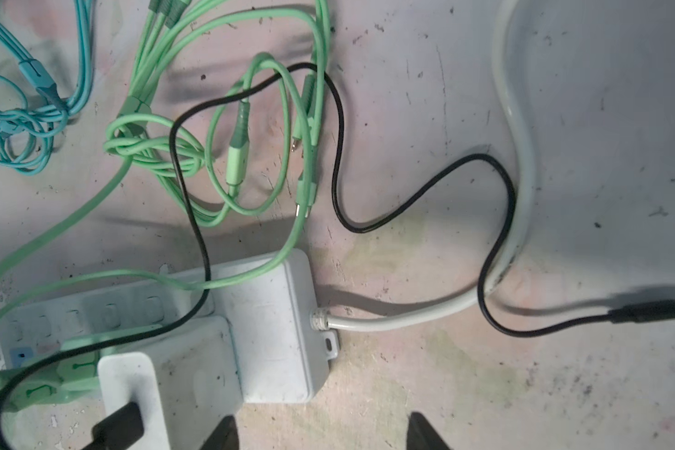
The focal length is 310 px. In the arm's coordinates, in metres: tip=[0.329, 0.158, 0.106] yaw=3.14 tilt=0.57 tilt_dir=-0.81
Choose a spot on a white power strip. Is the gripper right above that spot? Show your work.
White power strip: pixel (284, 354)
Where the gripper would land: (379, 336)
Offset right in the image ≈ -0.044 m
Offset up in the image ≈ -0.005 m
Image right, in the arm's axes = (cos(yaw), sin(yaw)) = (cos(3.14), sin(3.14)) = (-1.000, 0.002)
Image up, in the arm's axes = (-sin(yaw), cos(yaw)) = (-0.002, -1.000)
Move = offset right × image right + offset up × image up = -0.044 × (-1.000, 0.002) + (-0.005) × (-0.002, -1.000) = (0.044, 0.005) m
Target = tip + move = (0.329, 0.158) + (0.044, 0.005) = (0.373, 0.163) m
Length of the move = √(0.044² + 0.005²) = 0.044 m
Lined up (within 0.02 m)? 0.044 ≥ 0.02, so no
